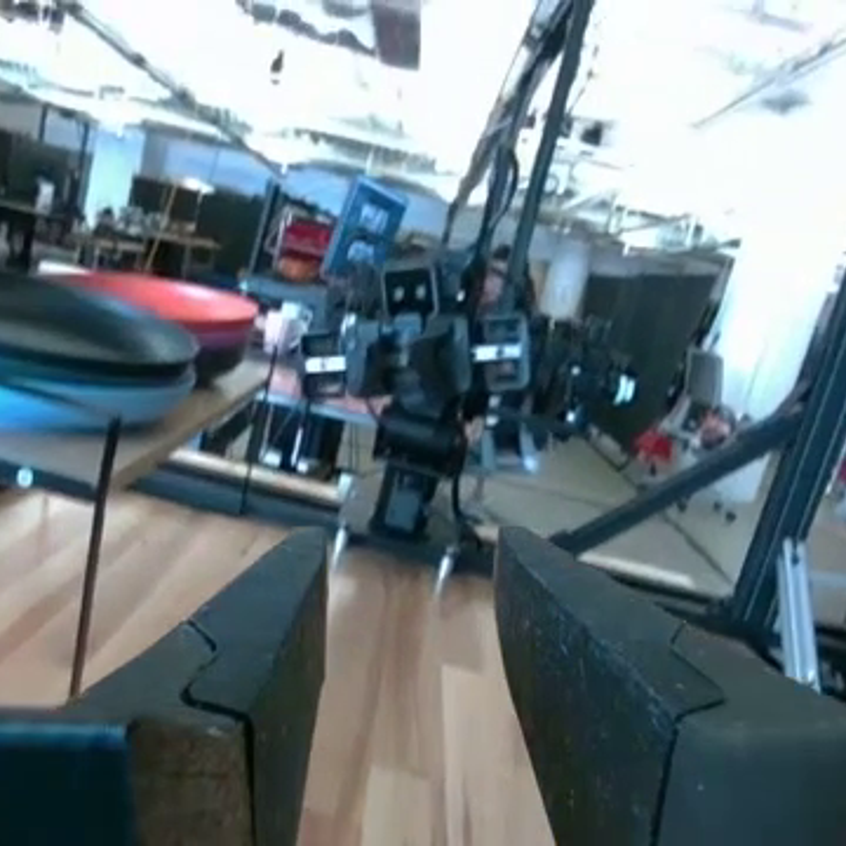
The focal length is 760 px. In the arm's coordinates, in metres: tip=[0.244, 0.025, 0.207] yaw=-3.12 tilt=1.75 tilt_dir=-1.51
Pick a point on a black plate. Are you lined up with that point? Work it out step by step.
Black plate: at (15, 316)
Spot straight below the gripper: below the picture
Error right in the picture ≈ -0.225 m
Error up in the picture ≈ 0.377 m
Picture right, in the arm's axes = (cos(yaw), sin(yaw)) = (cos(-3.12), sin(-3.12)) = (-1.000, -0.022)
Picture up, in the arm's axes = (-sin(yaw), cos(yaw)) = (0.022, -1.000)
Move = error right × picture right + error up × picture up = -0.225 × (-1.000, -0.022) + 0.377 × (0.022, -1.000) = (0.233, -0.372) m
Goal = tip + move = (0.244, 0.025) + (0.233, -0.372) = (0.477, -0.347) m
Length of the move = √(0.233² + (-0.372)²) = 0.439 m
Lined up (within 0.02 m)? 0.439 ≥ 0.02, so no
